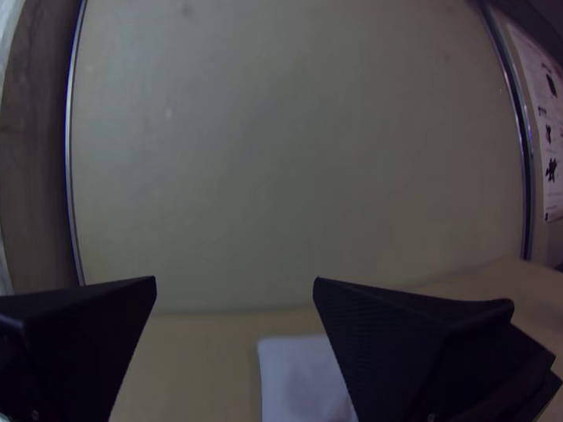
**From the camera's point of view, which is nearer: the point at (222, 215) or the point at (104, 367)? Tell me briefly.**
The point at (104, 367).

**From the camera's point of view, which is nearer: the point at (404, 70) or the point at (41, 225)? Tell me briefly.**
The point at (41, 225).

**Distance of the point at (202, 259) from the lens? Tell me briefly.**
Looks like 23in.

**Next, the distance between the point at (222, 215) and the point at (202, 259). Tell me briefly.**
About 4in apart.

**The point at (181, 261) — depth? Tell me briefly.**
Looks like 23in.

